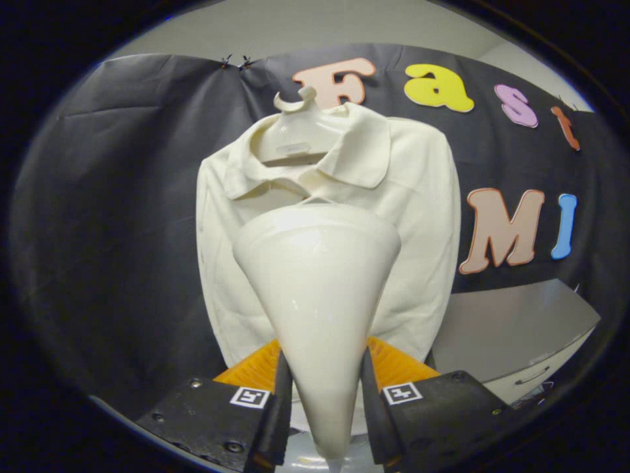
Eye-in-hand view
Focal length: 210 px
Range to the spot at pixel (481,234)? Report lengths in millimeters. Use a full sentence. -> Along the camera's viewing axis, the spot at pixel (481,234) is 515 millimeters out.
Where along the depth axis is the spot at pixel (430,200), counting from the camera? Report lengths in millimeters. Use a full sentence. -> The estimated depth of the spot at pixel (430,200) from the camera is 245 millimeters.
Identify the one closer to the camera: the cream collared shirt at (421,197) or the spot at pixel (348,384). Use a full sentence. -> Weighing the cream collared shirt at (421,197) against the spot at pixel (348,384) for camera distance, the nearer is the spot at pixel (348,384).
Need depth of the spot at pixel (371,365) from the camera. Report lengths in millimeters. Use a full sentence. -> The distance between the lens and the spot at pixel (371,365) is 85 millimeters.
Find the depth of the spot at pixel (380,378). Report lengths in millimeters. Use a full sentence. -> The spot at pixel (380,378) sits 72 millimeters from the camera.
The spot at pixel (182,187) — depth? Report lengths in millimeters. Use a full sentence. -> The depth of the spot at pixel (182,187) is 614 millimeters.
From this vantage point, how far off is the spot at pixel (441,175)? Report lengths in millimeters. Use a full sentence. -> From the lens, the spot at pixel (441,175) is about 241 millimeters away.
